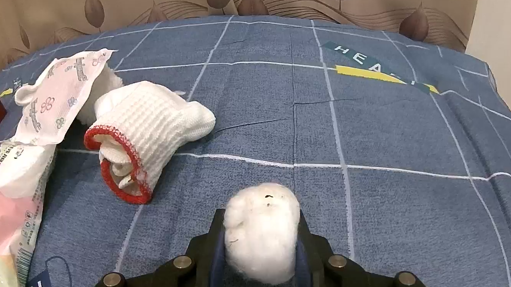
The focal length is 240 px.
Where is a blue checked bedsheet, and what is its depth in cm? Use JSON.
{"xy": [418, 179], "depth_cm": 13.8}
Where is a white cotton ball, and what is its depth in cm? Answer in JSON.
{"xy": [262, 216], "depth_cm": 9.4}
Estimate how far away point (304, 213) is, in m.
0.127
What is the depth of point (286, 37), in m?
0.267
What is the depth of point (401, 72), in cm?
23.1
